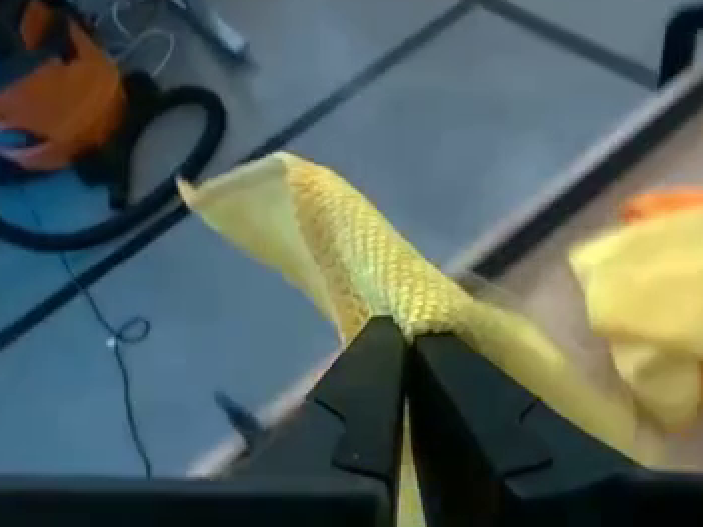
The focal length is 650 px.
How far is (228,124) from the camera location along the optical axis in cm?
228.1

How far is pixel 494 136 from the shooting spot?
189.0 centimetres

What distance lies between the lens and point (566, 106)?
6.152 ft

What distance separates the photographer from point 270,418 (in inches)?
21.91

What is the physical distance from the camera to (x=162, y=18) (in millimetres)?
2821

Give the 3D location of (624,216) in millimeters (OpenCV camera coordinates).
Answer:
(236, -41, 558)

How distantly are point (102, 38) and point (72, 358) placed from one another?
5.008 feet

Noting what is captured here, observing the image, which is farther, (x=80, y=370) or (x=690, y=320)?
(x=80, y=370)

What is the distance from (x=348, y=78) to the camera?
222.8cm

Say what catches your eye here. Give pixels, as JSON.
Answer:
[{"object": "towel", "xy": [346, 254]}]

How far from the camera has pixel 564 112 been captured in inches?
73.34

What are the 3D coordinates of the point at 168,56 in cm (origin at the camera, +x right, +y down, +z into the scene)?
(-75.5, -85.5, 263.6)

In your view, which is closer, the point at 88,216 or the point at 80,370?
the point at 80,370

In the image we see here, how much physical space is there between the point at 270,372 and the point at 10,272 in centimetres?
108.8

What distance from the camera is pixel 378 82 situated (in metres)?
2.173

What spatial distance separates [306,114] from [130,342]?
0.936 meters

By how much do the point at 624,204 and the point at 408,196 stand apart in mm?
1279
